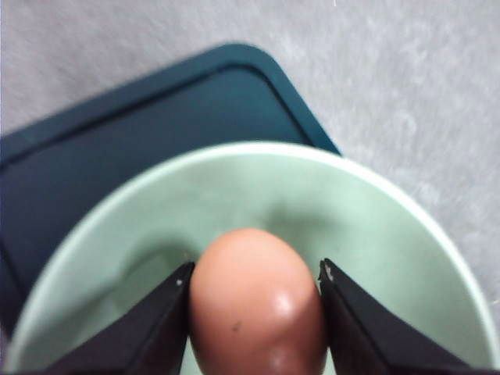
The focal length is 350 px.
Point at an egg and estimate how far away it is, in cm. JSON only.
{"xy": [258, 319], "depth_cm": 9.6}
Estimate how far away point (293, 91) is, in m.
0.187
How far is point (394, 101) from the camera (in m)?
0.202
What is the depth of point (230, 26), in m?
0.204
